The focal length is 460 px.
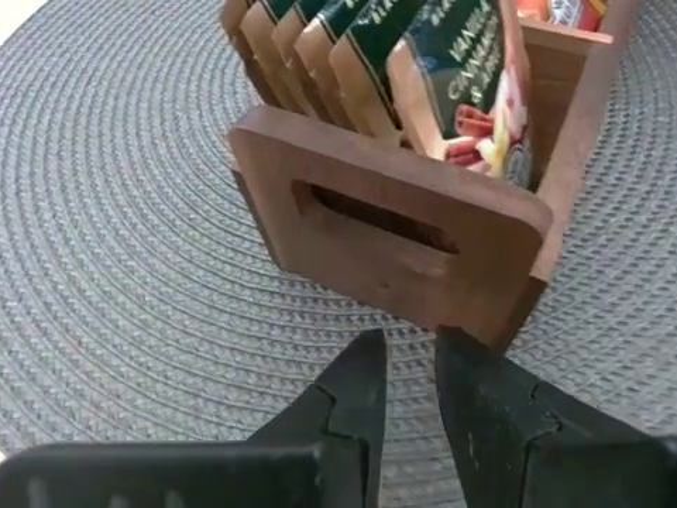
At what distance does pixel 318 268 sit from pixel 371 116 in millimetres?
56

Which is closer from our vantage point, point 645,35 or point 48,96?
point 645,35

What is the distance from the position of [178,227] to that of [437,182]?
11.4cm

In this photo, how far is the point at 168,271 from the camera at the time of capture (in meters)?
0.159

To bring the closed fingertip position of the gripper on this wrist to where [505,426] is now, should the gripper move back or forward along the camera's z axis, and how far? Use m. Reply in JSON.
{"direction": "back", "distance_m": 0.045}

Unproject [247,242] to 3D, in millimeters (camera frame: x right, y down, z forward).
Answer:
(-31, -4, 161)

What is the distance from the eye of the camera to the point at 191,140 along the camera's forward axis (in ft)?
0.623

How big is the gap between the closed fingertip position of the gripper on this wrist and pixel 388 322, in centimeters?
3.0

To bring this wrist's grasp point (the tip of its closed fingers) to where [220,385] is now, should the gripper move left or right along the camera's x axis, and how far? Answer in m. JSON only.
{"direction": "left", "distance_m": 0.051}

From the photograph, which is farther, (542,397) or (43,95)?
(43,95)

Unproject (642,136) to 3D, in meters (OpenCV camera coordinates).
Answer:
(0.114, -0.044, 0.165)

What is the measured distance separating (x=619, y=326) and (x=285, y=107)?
113 millimetres

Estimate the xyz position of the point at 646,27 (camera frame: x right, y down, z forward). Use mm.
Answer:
(137, -101, 195)

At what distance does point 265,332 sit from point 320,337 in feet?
0.057

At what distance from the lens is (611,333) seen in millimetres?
129

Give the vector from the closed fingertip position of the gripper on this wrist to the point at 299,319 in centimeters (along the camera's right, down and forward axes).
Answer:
(-2.8, 0.0, 3.5)

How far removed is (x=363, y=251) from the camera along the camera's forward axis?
11.5 centimetres

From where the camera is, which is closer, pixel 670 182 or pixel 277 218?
pixel 277 218

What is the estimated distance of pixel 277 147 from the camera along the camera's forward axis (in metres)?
0.094

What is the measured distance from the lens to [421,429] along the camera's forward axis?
0.403ft

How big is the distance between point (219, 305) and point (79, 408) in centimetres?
4.9

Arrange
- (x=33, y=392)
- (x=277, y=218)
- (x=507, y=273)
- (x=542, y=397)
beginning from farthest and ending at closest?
1. (x=33, y=392)
2. (x=277, y=218)
3. (x=507, y=273)
4. (x=542, y=397)

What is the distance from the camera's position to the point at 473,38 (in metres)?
0.096

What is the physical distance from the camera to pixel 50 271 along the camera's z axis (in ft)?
0.539

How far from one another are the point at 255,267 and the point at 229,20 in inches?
3.14

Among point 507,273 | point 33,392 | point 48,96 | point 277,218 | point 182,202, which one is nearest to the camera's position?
point 507,273

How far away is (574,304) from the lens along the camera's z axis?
13.5 centimetres
